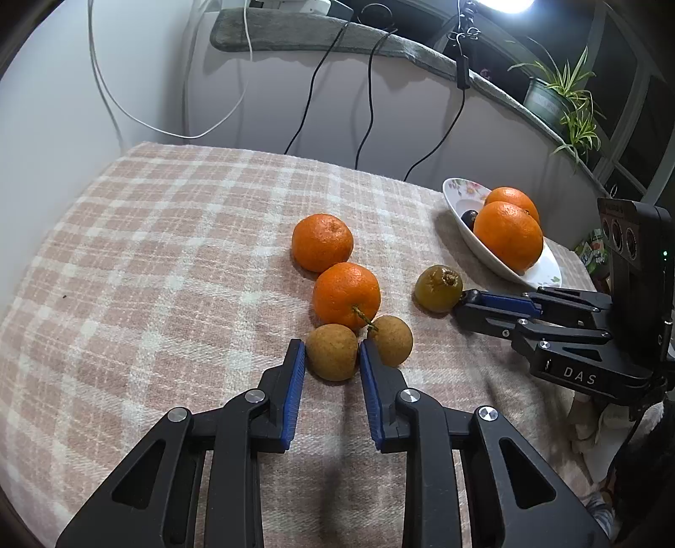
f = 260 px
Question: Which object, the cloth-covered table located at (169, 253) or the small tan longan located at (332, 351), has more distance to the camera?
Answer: the cloth-covered table

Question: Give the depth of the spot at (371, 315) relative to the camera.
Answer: about 13.4 cm

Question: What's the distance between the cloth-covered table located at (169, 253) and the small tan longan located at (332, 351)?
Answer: about 12.3 cm

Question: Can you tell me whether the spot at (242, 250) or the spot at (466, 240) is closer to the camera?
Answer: the spot at (242, 250)

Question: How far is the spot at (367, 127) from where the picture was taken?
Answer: about 40.2 cm

